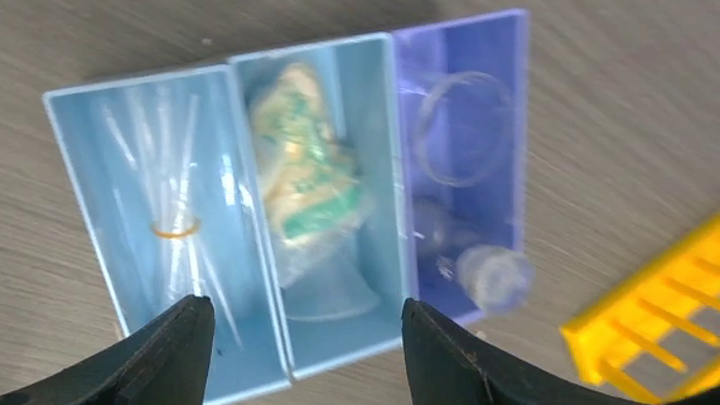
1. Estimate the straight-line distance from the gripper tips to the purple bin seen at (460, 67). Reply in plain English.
roughly 0.208m
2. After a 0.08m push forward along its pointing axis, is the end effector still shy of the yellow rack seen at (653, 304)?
yes
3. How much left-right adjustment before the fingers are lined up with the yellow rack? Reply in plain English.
0.298m to the right to line up with the yellow rack.
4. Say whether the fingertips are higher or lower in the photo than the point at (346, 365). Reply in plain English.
The fingertips are higher in the photo.
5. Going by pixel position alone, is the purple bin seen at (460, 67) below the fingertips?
No.
